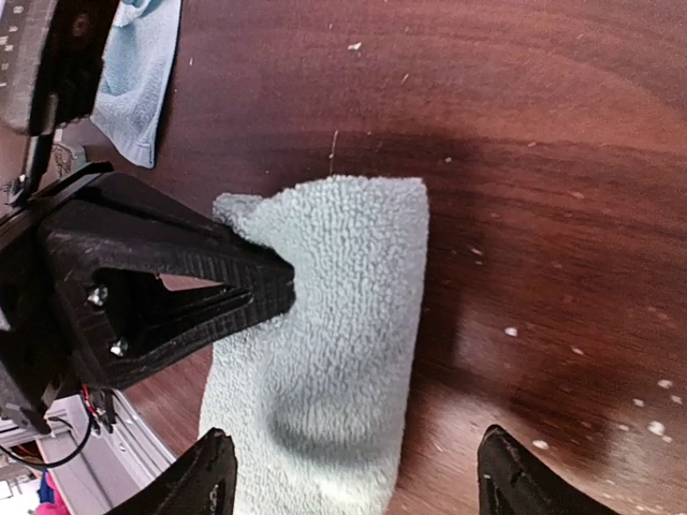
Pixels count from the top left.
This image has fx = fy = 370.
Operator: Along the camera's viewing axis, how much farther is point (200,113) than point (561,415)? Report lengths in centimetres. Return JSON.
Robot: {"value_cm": 8.7}
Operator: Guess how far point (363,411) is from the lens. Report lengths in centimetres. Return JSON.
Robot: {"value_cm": 10.6}
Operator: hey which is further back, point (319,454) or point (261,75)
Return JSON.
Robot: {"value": "point (261,75)"}
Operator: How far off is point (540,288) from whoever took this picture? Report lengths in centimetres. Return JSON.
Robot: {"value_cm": 9.8}
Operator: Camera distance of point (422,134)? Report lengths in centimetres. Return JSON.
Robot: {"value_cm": 11.5}
